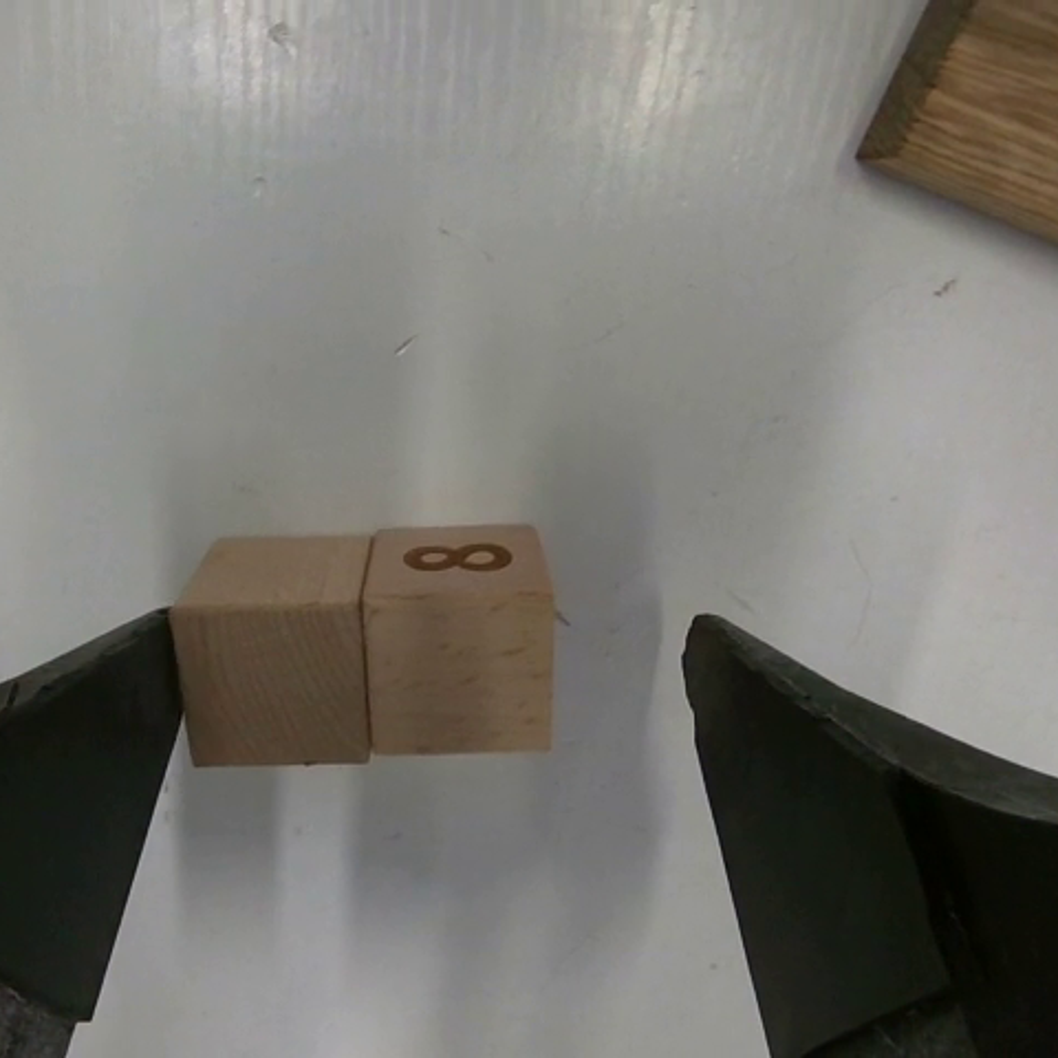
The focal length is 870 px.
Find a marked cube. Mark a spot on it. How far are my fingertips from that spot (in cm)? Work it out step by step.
Where the fingertips would meet: at (434, 631), depth ~ 14.9 cm
Marked cube: at (459, 600), depth ~ 13.2 cm
Forward = object depth - fingertip depth = 13.2 - 14.9 = -1.7 cm
Right of the fingertips ~ 0.4 cm
Down from the fingertips ~ -0.7 cm
Straight-line distance = sqrt(forward**2 + right**2 + down**2) = sqrt((-1.7)**2 + 0.4**2 + (-0.7)**2) = 1.9 cm
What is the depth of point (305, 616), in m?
0.132
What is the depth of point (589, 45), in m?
0.132
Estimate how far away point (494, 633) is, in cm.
13.4
